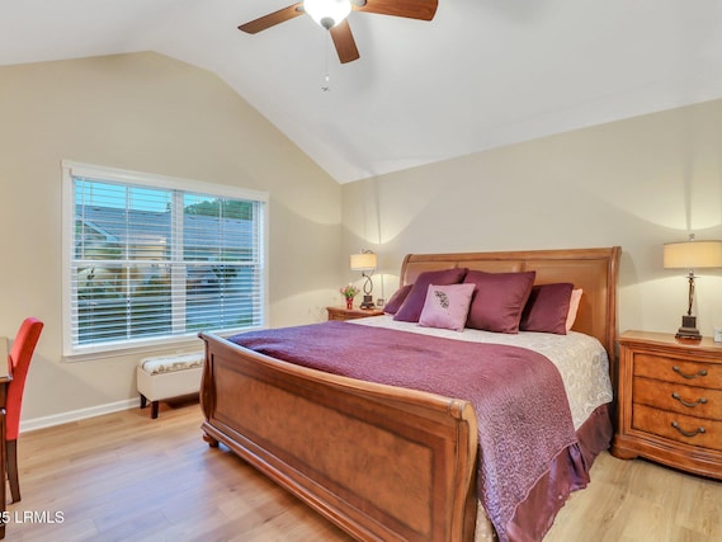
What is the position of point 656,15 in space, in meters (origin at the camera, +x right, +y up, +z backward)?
(1.73, 1.49, -2.22)

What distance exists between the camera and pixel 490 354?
205 cm

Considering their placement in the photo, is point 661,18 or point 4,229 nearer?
point 661,18

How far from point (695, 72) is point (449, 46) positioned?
1615 millimetres

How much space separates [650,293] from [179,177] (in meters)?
4.18

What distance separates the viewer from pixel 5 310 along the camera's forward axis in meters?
2.94

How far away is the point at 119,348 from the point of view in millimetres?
3466

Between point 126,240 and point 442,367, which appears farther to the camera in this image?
point 126,240

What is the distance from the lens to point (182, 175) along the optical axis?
150 inches

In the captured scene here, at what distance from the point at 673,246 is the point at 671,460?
133cm

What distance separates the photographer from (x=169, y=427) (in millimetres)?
3113

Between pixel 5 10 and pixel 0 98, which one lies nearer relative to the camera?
pixel 5 10

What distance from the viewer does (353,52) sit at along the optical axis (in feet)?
7.83

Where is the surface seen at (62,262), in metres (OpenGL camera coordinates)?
(-2.40, 0.07, -3.16)

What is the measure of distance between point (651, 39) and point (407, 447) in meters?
2.81

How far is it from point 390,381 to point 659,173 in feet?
8.64

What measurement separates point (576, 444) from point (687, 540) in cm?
56

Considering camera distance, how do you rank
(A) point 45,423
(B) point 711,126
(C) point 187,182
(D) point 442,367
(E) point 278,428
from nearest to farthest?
(D) point 442,367 → (E) point 278,428 → (B) point 711,126 → (A) point 45,423 → (C) point 187,182

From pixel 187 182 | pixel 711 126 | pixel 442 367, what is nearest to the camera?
pixel 442 367

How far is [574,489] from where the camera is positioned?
6.84 feet

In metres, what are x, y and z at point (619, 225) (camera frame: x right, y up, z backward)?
(2.02, 0.36, -2.96)

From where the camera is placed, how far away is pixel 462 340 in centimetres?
251

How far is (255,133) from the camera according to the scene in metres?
4.34
